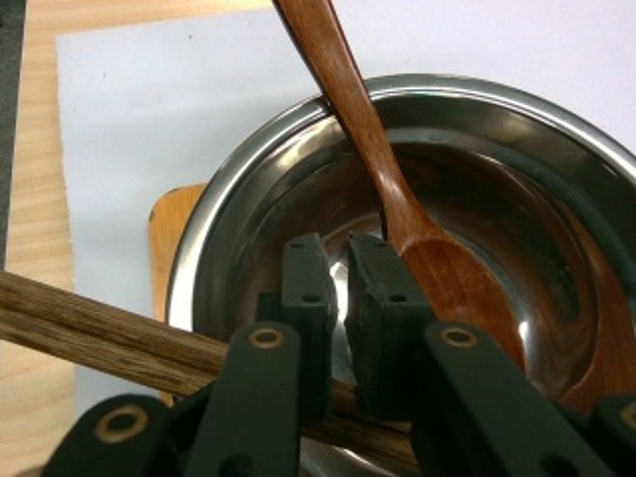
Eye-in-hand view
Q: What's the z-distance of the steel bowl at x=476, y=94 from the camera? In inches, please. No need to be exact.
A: 5 inches.
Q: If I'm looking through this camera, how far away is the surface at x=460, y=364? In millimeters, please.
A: 65 millimeters.
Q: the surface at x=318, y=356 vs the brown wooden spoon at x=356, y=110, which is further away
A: The brown wooden spoon at x=356, y=110.
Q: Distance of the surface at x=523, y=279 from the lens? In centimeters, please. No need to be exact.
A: 14 centimeters.
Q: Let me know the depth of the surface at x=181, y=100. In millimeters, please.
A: 184 millimeters.
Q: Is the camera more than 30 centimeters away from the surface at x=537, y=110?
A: No.
